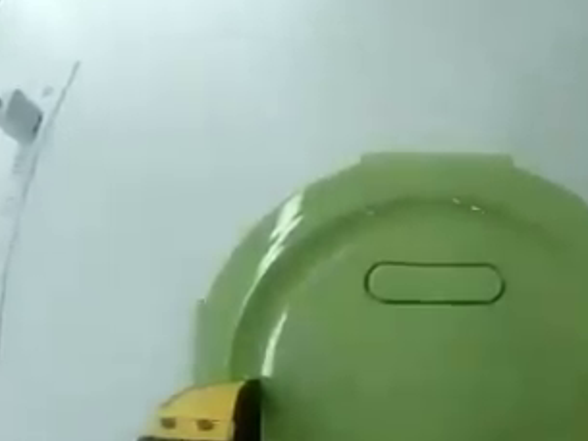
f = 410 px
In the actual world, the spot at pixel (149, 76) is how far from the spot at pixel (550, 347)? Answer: ~0.336 metres.
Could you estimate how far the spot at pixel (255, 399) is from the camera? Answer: ~0.116 metres.
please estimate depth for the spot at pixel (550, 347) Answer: ~0.097 metres.
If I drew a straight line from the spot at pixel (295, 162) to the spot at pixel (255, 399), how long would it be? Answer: ~0.150 metres.
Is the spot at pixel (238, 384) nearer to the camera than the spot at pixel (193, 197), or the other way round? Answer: The spot at pixel (238, 384).
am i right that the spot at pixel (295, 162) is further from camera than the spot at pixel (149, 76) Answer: No.
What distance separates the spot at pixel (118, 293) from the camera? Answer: ~0.249 metres.
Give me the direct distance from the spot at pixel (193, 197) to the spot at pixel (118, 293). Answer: ~0.081 metres.
